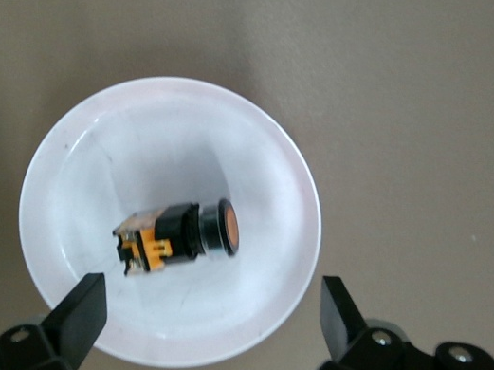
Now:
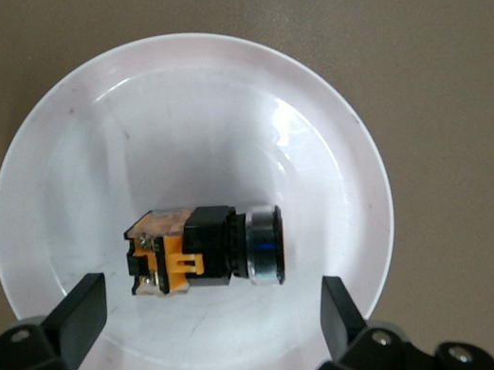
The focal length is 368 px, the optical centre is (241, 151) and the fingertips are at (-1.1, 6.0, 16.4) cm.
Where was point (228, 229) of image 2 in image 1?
[187, 220]
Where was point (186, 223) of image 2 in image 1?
[157, 219]
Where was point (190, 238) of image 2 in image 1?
[159, 230]
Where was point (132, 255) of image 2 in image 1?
[121, 247]
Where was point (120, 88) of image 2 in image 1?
[100, 124]
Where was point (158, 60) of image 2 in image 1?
[124, 100]
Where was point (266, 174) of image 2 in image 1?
[220, 173]
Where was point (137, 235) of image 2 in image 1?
[123, 232]
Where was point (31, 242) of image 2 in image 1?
[50, 246]
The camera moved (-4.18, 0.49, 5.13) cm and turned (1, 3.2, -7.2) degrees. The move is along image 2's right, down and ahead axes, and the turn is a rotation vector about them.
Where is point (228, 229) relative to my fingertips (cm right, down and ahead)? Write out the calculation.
In image 1: (187, 220)
Lens distortion: small
Corrected for the turn = (187, 220) rotated by (-1, -3.2, 7.2) degrees = (157, 219)
Parallax in x = 157 - 228 = -71 px
Pixels from centre = 157 - 241 = -84 px
Depth = (focal length * move right - pixels from centre * move ahead) / parallax = (368 * (-4.18) - (-84) * 5.13) / (-71) = (-1538.24 - (-430.92)) / (-71) = -1107.32 / (-71) = 15.6 cm
Right of the camera = (x - centre x) * depth / focal length = (228 - 241) * 15.6 / 368 = -0.6 cm
Down from the camera = (y - centre y) * depth / focal length = (229 - 151) * 15.6 / 368 = 3.3 cm
Offset = (right, down, depth) - fingertips = (-0.6, 3.3, 15.6) - (-1.1, 6.0, 16.4) = (0.5, -2.7, -0.8) cm
Between the fingers? no
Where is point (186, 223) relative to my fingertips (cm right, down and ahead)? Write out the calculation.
In image 1: (157, 219)
Lens distortion: small
Corrected for the turn = (157, 219) rotated by (-1, -3.2, 7.2) degrees = (126, 214)
Parallax in x = 126 - 186 = -60 px
Pixels from centre = 126 - 241 = -115 px
Depth = (focal length * move right - pixels from centre * move ahead) / parallax = (368 * (-4.18) - (-115) * 5.13) / (-60) = (-1538.24 - (-589.95)) / (-60) = -948.29 / (-60) = 15.8 cm
Right of the camera = (x - centre x) * depth / focal length = (186 - 241) * 15.8 / 368 = -2.4 cm
Down from the camera = (y - centre y) * depth / focal length = (223 - 151) * 15.8 / 368 = 3.1 cm
Offset = (right, down, depth) - fingertips = (-2.4, 3.1, 15.8) - (-1.1, 6.0, 16.4) = (-1.3, -2.9, -0.6) cm
Between the fingers? no
